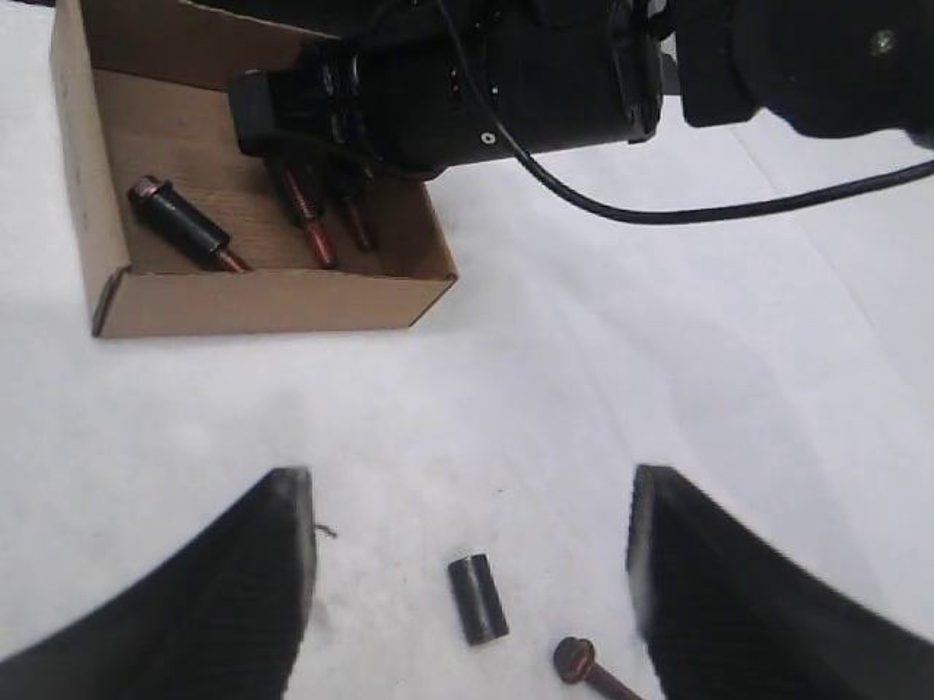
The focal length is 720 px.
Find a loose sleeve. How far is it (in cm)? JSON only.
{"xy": [477, 598], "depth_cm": 29.5}
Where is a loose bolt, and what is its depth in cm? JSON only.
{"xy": [584, 670], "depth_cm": 30.5}
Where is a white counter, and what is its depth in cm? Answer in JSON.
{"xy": [701, 366], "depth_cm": 47.8}
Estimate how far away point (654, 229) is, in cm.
53.6
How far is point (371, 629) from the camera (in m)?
0.279
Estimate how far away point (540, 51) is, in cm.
25.0
